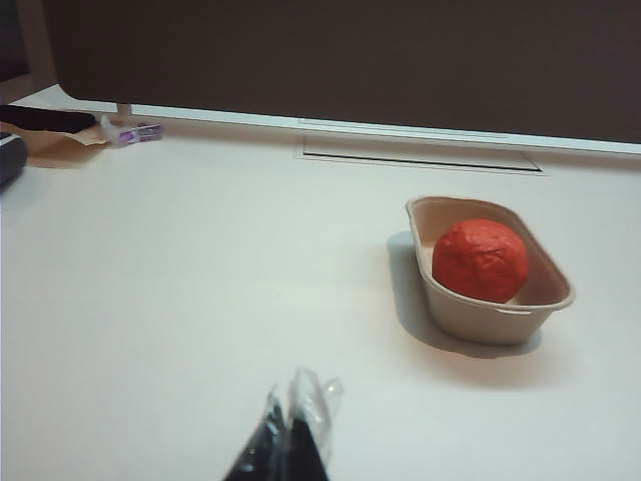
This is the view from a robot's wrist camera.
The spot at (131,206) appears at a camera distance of 510mm.
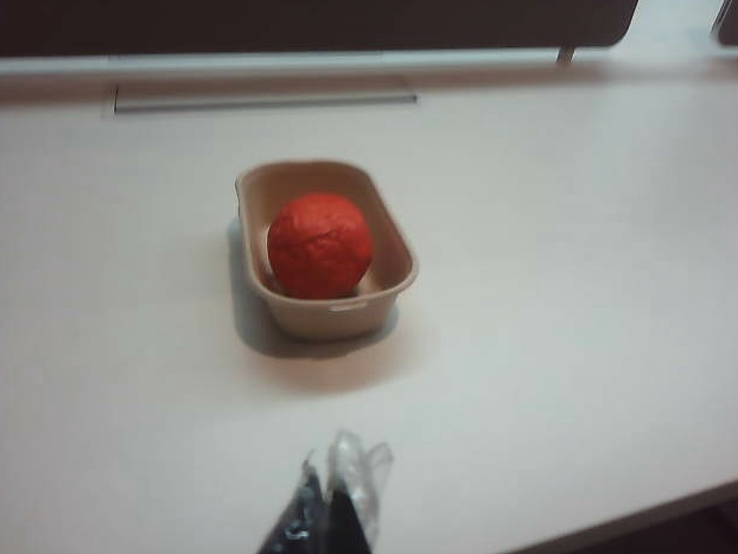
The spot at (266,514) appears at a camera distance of 274mm.
